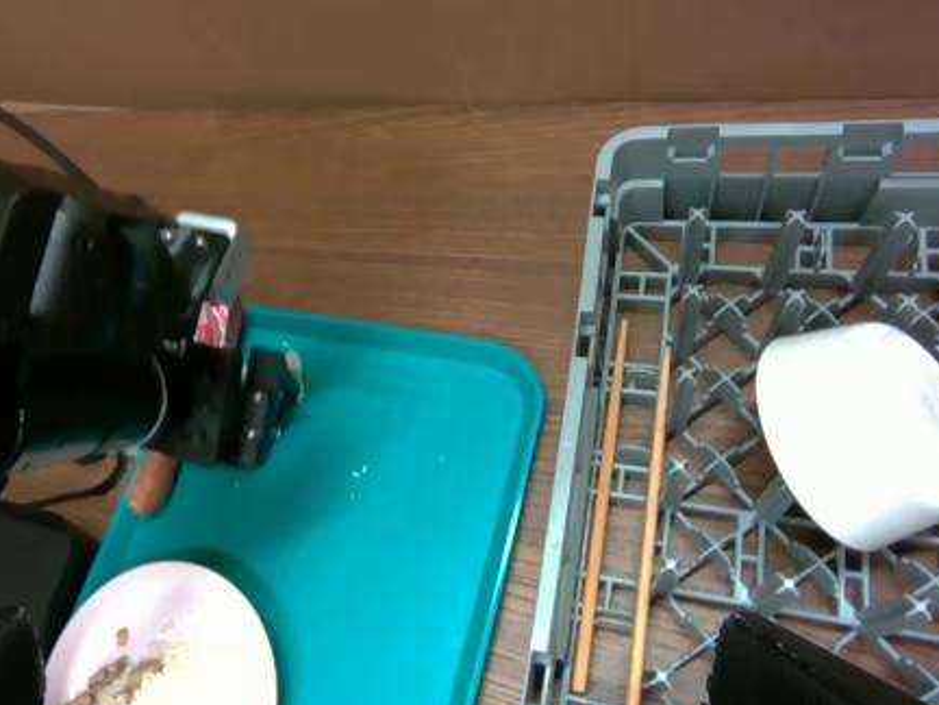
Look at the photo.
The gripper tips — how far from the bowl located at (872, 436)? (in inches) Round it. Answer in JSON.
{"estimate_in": 13}
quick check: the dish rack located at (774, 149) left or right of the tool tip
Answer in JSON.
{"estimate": "right"}
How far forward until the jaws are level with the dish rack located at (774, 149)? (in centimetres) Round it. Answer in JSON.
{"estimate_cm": 38}
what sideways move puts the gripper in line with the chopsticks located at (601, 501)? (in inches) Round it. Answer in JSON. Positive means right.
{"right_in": 5}
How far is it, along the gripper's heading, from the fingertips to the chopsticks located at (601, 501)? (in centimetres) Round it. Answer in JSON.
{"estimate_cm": 30}
